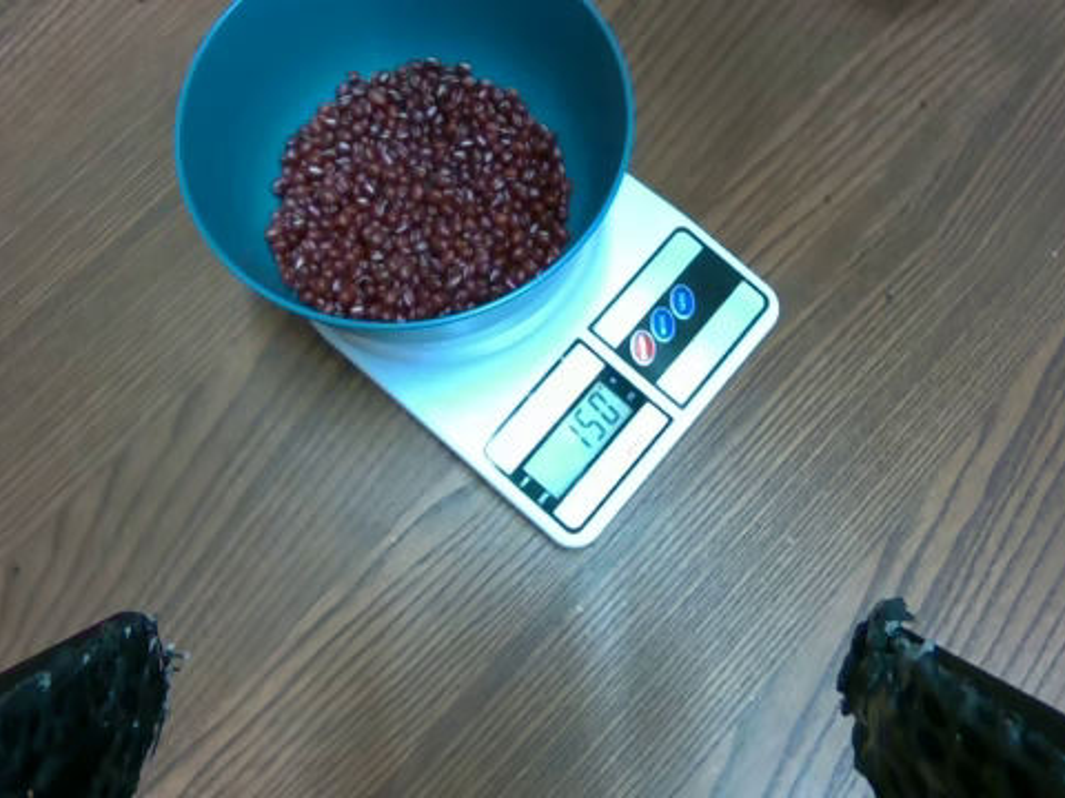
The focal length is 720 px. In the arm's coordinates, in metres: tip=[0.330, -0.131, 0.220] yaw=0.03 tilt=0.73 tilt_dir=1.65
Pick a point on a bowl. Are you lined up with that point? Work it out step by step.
Bowl: at (282, 45)
Spot straight below the gripper: (534, 620)
Offset right in the image ~ -0.103 m
Offset up in the image ~ 0.227 m
Image right, in the arm's axes = (cos(yaw), sin(yaw)) = (cos(0.03), sin(0.03)) = (1.000, 0.030)
Image up, in the arm's axes = (-sin(yaw), cos(yaw)) = (-0.030, 1.000)
Move = offset right * image right + offset up * image up = -0.103 * (1.000, 0.030) + 0.227 * (-0.030, 1.000) = (-0.110, 0.224) m
New position = tip + move = (0.330, -0.131) + (-0.110, 0.224) = (0.220, 0.093) m
Length of the move = sqrt((-0.110)**2 + 0.224**2) = 0.250 m
Lined up (within 0.02 m)? 0.250 >= 0.02, so no
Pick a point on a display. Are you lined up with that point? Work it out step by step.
Display: at (589, 424)
Spot straight below the gripper: (534, 620)
Offset right in the image ~ 0.024 m
Offset up in the image ~ 0.083 m
Image right, in the arm's axes = (cos(yaw), sin(yaw)) = (cos(0.03), sin(0.03)) = (1.000, 0.030)
Image up, in the arm's axes = (-sin(yaw), cos(yaw)) = (-0.030, 1.000)
Move = offset right * image right + offset up * image up = 0.024 * (1.000, 0.030) + 0.083 * (-0.030, 1.000) = (0.022, 0.084) m
New position = tip + move = (0.330, -0.131) + (0.022, 0.084) = (0.352, -0.047) m
Length of the move = sqrt(0.022**2 + 0.084**2) = 0.087 m
Lined up (within 0.02 m)? 0.087 >= 0.02, so no
